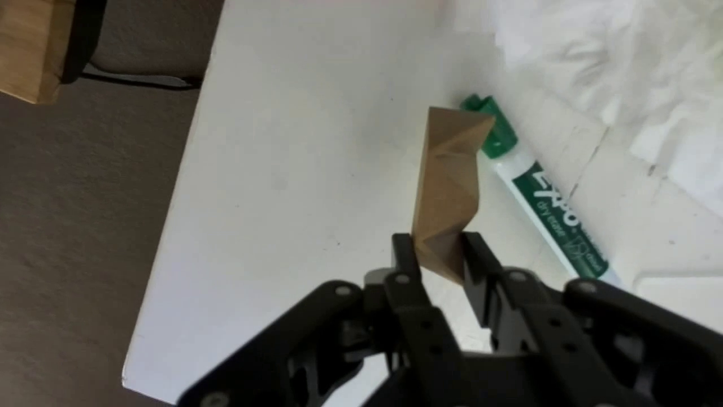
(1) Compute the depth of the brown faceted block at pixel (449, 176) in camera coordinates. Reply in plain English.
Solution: The brown faceted block at pixel (449, 176) sits about 154 mm away.
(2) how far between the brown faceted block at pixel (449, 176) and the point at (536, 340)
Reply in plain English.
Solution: About 74 mm.
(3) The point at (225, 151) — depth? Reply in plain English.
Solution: It's 200 mm away.
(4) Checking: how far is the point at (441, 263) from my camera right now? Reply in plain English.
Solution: Depth: 157 mm.
